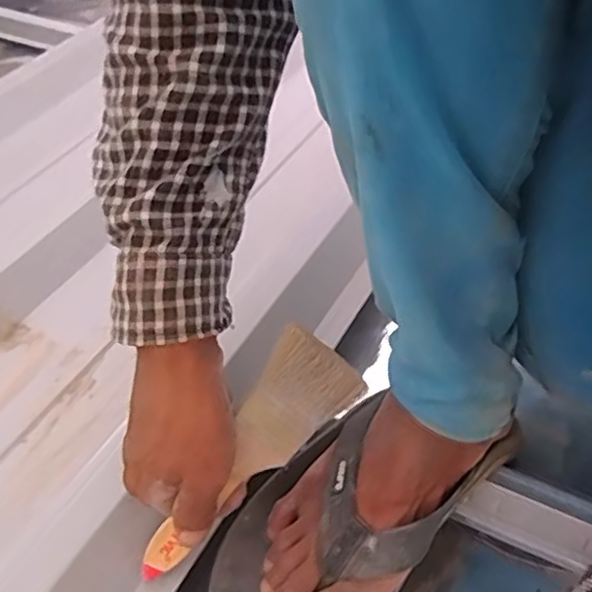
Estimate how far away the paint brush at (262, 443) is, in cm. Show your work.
Opposite edges: (142, 576), (352, 367)
Physical size across the view ~ 17.5 cm
Apparent size = sqrt((352 - 142)**2 + (576 - 367)**2) = 296 px
Focal length ~ 640 px
Depth = focal length * physical size / apparent size = 640 * 17.5 / 296 = 37.8 cm
